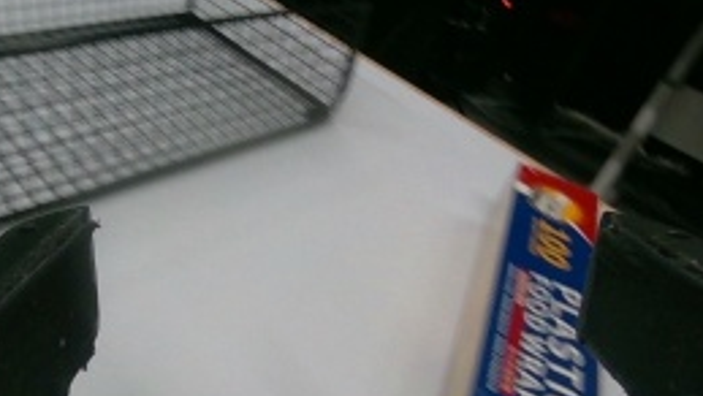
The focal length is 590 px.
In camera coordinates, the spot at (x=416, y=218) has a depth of 0.40 metres.
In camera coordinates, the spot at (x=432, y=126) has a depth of 0.52 metres.
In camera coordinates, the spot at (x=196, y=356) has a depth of 0.27 metres.
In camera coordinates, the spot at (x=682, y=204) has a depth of 1.94 metres.
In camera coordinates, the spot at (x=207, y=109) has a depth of 0.44 metres.
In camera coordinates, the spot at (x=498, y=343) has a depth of 0.26 metres.
